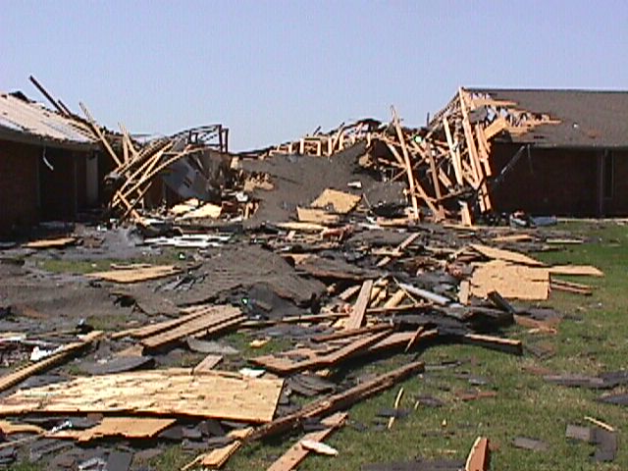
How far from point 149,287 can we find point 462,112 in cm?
1811

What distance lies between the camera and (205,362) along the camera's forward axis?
7867 mm

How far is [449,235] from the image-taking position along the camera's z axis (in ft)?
65.1

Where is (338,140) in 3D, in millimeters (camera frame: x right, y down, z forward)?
(842, -3318, 30469)

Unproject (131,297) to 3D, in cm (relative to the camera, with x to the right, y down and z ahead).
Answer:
(-229, 78, 1095)

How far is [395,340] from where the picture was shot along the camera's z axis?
8.62m

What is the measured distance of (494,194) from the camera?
2817 centimetres

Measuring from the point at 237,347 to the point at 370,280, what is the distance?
3.63 meters

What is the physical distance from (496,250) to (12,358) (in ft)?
33.3

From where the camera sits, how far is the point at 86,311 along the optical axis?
10.4 meters

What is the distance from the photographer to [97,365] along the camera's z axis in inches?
309

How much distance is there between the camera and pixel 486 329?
9.54m

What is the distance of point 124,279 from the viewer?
1278 cm

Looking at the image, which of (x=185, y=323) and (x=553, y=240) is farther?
(x=553, y=240)

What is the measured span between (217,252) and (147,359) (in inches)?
320

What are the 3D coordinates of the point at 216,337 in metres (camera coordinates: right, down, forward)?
(-1.03, 1.08, 9.21)

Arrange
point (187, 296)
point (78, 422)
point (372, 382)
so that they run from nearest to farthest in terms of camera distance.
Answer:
point (78, 422) → point (372, 382) → point (187, 296)

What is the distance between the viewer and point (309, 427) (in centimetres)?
616

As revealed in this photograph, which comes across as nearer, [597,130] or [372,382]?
[372,382]

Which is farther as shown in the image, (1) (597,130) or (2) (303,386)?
(1) (597,130)

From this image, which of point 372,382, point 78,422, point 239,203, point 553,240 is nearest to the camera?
point 78,422

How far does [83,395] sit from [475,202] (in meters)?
18.8

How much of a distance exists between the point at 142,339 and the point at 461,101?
21708 mm
